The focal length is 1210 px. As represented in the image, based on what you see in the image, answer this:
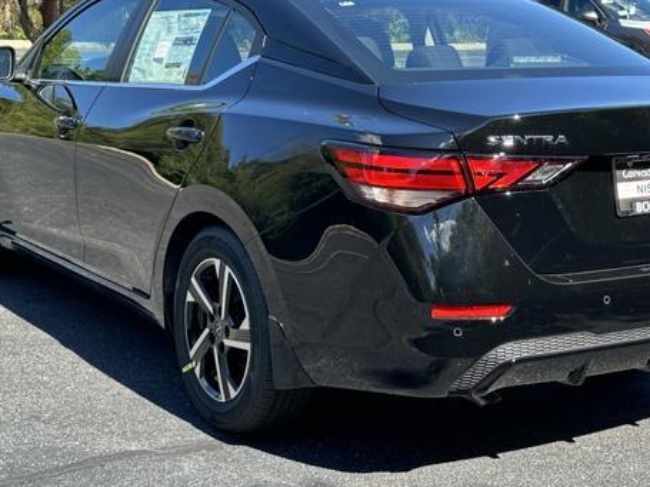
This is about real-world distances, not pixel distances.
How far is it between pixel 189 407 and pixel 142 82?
133 centimetres

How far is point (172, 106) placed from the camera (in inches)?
181

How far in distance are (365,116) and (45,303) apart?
9.96 feet

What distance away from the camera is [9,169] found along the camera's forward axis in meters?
5.95

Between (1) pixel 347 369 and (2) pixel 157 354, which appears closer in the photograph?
(1) pixel 347 369

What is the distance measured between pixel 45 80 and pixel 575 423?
2.95m

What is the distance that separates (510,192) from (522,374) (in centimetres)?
57

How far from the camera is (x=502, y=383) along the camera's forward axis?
12.1 ft

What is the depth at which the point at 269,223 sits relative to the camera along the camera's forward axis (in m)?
3.94

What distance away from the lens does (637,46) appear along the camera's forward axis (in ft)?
69.0

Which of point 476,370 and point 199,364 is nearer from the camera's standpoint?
point 476,370

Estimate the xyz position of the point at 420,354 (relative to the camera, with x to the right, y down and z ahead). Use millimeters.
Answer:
(287, 334, 3620)

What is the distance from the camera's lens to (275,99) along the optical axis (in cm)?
413

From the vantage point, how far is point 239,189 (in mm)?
4078

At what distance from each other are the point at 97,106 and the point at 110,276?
0.72 metres

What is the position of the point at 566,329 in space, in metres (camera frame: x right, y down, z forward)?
(0.73, 0.26, 3.65)

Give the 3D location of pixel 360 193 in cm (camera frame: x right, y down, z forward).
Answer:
(11, -15, 361)

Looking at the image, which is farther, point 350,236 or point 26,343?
point 26,343

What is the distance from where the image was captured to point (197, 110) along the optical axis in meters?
4.42

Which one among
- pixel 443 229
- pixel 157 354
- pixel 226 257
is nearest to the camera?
pixel 443 229

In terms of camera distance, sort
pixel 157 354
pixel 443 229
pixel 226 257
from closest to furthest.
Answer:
pixel 443 229, pixel 226 257, pixel 157 354

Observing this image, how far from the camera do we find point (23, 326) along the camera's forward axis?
583 centimetres

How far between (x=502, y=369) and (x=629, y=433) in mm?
1062
